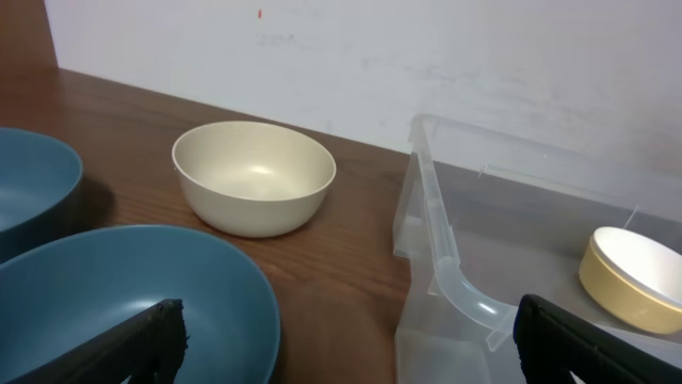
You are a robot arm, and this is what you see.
1. For a person standing where the camera is and facing the same way, which hand, right or left, is farther from the yellow bowl at (x=631, y=277)? Return JSON.
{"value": "left"}
2. Would tapping the yellow bowl at (x=631, y=277) from the right move it closer to the middle of the image? Return JSON.
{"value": "yes"}
3. If the blue bowl at (x=83, y=282) must end up exactly halfway across the photo, which way does it travel, right or left? Return JSON.
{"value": "right"}
